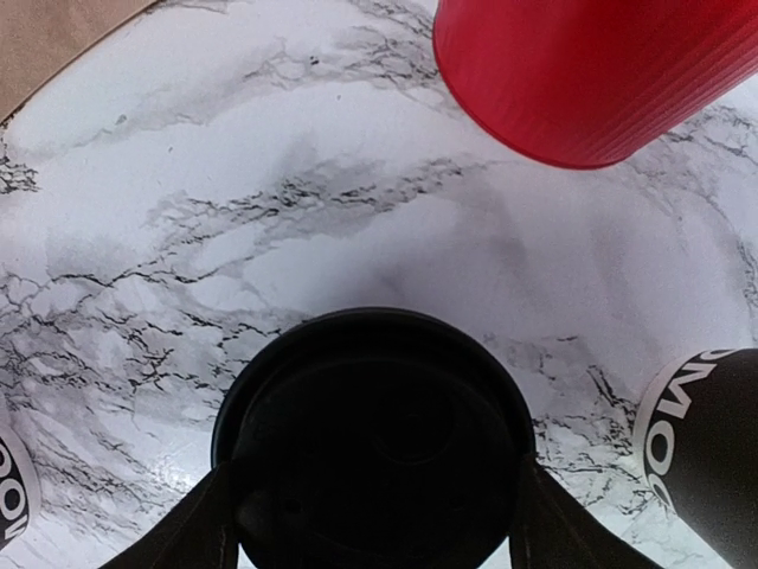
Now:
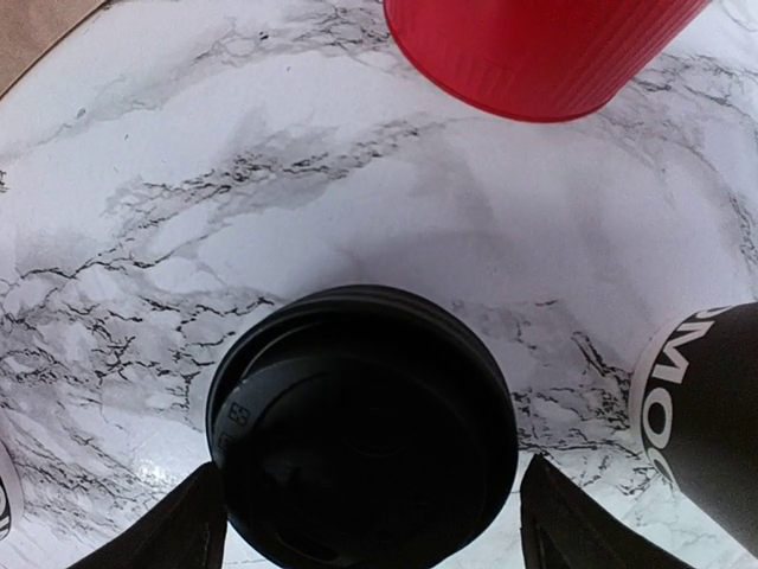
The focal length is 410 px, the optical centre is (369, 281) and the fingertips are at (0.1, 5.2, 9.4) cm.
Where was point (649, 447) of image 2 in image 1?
[650, 473]
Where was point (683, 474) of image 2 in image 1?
[679, 499]
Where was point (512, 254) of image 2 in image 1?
[540, 292]
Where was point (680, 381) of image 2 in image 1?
[683, 416]
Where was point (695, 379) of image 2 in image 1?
[697, 415]
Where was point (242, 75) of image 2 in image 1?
[292, 99]
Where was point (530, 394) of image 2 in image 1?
[546, 420]
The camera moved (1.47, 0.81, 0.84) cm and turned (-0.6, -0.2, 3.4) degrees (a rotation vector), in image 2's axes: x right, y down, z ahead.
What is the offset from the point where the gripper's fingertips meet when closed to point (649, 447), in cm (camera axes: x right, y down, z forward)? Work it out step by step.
Match in image 1: (650, 473)
Lens distortion: too large to triangulate
Estimated depth ≈ 10.8 cm
Right of the camera ≈ 9.5 cm
Down from the camera ≈ 5.6 cm
From the fingertips = (right, down, depth) − fingertips = (9.5, 5.6, 10.8) − (0.1, 5.2, 9.4) = (9.4, 0.4, 1.4) cm
Between the fingers? no
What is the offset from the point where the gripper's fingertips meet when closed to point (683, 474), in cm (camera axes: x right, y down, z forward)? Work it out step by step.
Match in image 1: (679, 499)
Lens distortion: too large to triangulate
Estimated depth ≈ 8.8 cm
Right of the camera ≈ 9.5 cm
Down from the camera ≈ 5.8 cm
From the fingertips = (right, down, depth) − fingertips = (9.5, 5.8, 8.8) − (0.1, 5.2, 9.4) = (9.4, 0.6, -0.6) cm
Between the fingers? no
